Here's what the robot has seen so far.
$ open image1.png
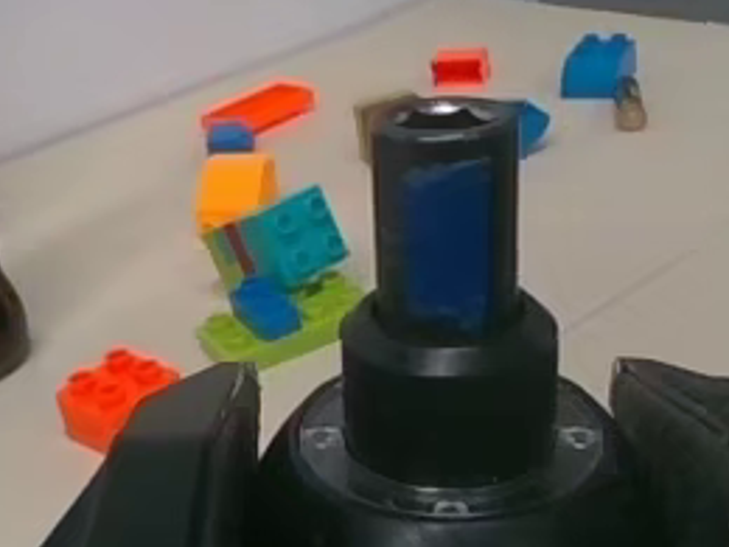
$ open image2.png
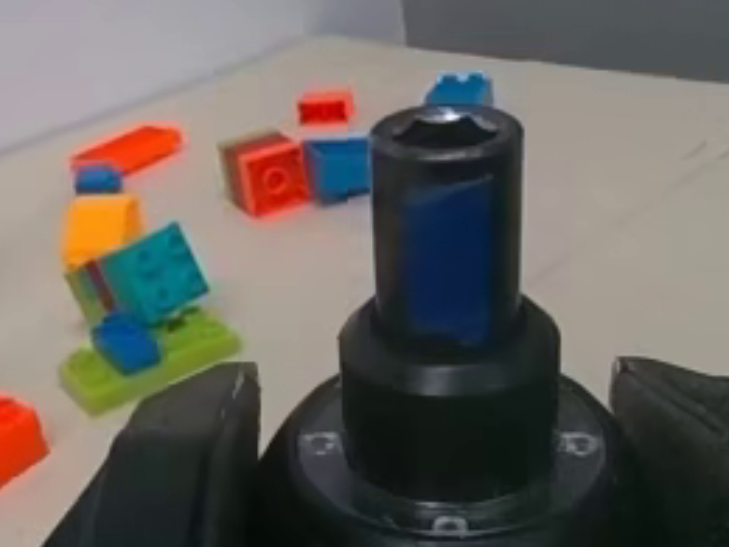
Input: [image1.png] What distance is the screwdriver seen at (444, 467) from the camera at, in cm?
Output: ~8.0 cm
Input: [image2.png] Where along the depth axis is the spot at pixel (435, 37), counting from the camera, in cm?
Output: ~93.5 cm
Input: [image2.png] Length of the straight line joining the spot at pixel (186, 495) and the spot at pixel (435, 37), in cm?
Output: ~89.0 cm
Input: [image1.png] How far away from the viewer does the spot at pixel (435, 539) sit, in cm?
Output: ~7.8 cm
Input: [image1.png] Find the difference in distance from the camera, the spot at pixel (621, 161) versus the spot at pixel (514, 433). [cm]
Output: ~45.1 cm
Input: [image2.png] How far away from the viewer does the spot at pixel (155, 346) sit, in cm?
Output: ~41.9 cm
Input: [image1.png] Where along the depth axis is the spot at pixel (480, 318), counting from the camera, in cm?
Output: ~7.9 cm
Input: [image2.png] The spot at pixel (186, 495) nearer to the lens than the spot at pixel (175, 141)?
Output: yes
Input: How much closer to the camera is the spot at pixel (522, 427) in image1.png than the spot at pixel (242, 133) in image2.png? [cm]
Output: 62.7 cm
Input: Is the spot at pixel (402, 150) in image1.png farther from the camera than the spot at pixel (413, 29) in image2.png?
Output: no
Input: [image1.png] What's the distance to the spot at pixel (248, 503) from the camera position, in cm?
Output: ~8.7 cm
